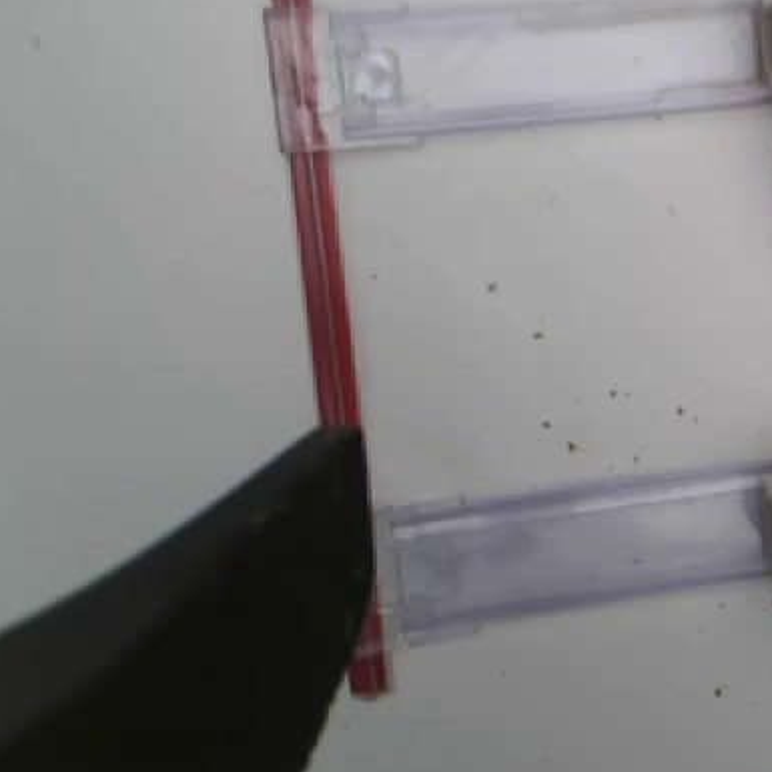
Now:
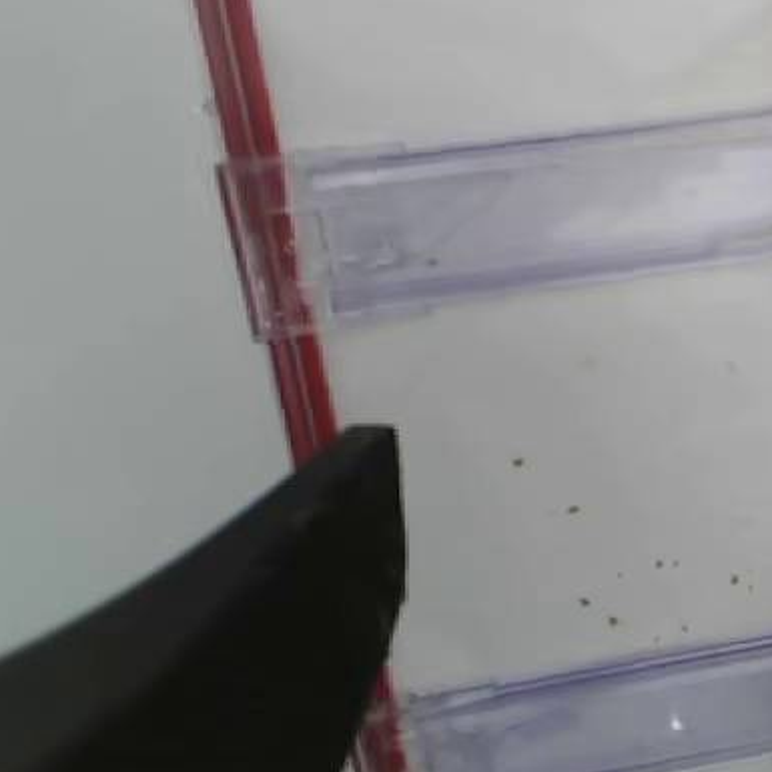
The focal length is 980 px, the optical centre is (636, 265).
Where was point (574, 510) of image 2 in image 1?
[539, 336]
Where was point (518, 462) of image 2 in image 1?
[491, 287]
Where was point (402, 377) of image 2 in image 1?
[397, 200]
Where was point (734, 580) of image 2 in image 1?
[680, 411]
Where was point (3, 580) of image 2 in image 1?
[44, 367]
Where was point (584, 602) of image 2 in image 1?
[546, 425]
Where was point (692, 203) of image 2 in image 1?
[637, 63]
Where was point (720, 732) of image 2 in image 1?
[667, 564]
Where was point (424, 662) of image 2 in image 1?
[401, 472]
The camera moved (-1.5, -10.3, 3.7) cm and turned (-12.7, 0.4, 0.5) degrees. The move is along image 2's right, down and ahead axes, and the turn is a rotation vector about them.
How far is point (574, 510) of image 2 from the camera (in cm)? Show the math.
In image 1: (539, 336)
Lens distortion: small
Corrected for the turn = (539, 336) rotated by (12.7, -0.4, -0.5) degrees = (531, 118)
Shift in y = 118 − 510 = -392 px
Pixels from centre = 118 − 265 = -147 px
Depth = (focal length × move down − pixels from centre × move ahead) ÷ shift = (980 × (-10.3) − (-147) × 3.7) ÷ (-392) = (-10094 − (-543.9)) ÷ (-392) = -9550.1 ÷ (-392) = 24.4 cm
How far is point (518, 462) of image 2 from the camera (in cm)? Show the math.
In image 1: (491, 287)
Lens distortion: small
Corrected for the turn = (491, 287) rotated by (12.7, -0.4, -0.5) degrees = (480, 68)
Shift in y = 68 − 462 = -394 px
Pixels from centre = 68 − 265 = -197 px
Depth = (focal length × move down − pixels from centre × move ahead) ÷ shift = (980 × (-10.3) − (-197) × 3.7) ÷ (-394) = (-10094 − (-728.9)) ÷ (-394) = -9365.1 ÷ (-394) = 23.8 cm
